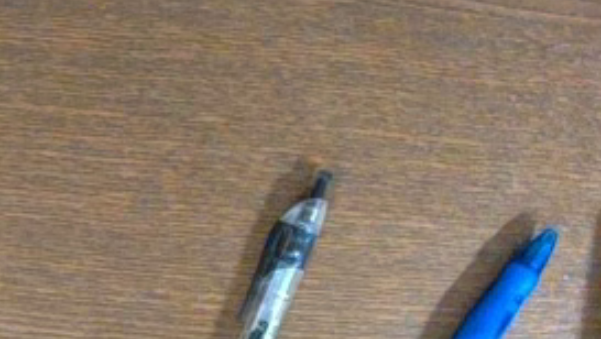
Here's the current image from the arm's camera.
### The point at (599,293) farther than the point at (45,320) by? Roughly is fine.
0.03 m

### Can you estimate how far the point at (232,38) is from the point at (97,34)? Roughly is fine.
0.05 m

### Depth of the point at (309,219) from the viewer? Roughly is fine.
0.24 m

### Depth of the point at (296,124) from the viewer? Roughly is fine.
0.25 m

### please estimate depth for the point at (27,181)
Roughly is fine.
0.23 m

### Depth reading at the point at (232,38)? Roughly is fine.
0.24 m

### Tell me if the point at (97,34) is nearer to the camera than 0.4 m. Yes or no?
Yes

